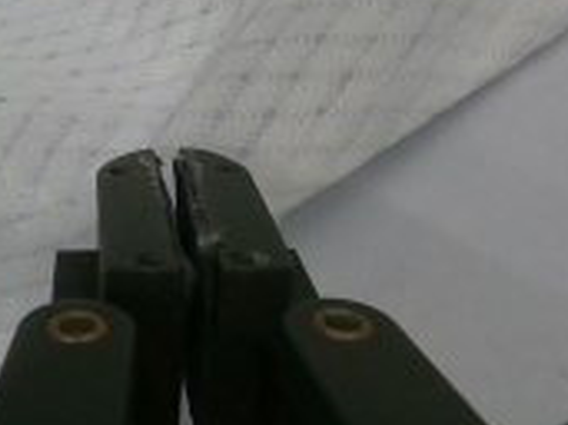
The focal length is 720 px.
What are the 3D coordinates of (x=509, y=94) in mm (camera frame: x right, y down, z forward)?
(38, -20, 134)

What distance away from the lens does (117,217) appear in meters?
0.082

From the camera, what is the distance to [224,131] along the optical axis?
10.8cm

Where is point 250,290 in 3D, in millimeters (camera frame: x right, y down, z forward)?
(-4, 8, 75)

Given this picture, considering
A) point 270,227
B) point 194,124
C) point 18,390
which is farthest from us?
point 194,124

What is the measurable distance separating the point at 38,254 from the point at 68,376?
4.3 centimetres

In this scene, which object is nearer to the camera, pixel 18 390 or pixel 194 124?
pixel 18 390

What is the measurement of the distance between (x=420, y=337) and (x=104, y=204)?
5.8cm

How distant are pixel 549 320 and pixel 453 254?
0.65 inches

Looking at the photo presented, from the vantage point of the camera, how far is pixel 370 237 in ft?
0.411

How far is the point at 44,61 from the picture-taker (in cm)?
12.0

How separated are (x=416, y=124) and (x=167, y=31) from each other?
4.3cm

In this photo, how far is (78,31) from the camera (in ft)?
0.409

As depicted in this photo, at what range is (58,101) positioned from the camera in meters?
0.114

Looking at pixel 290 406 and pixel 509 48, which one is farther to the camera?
pixel 509 48

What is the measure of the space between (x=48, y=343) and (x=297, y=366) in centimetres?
2.3

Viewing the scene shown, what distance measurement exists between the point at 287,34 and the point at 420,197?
37 millimetres

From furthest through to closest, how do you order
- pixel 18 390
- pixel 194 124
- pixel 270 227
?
pixel 194 124, pixel 270 227, pixel 18 390

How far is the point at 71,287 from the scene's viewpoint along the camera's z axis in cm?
7.9

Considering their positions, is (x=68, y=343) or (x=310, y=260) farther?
(x=310, y=260)

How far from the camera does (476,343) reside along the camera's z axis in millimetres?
120

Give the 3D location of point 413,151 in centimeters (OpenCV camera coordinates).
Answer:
(2.0, -1.0, 12.4)

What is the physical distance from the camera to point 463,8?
0.121 meters
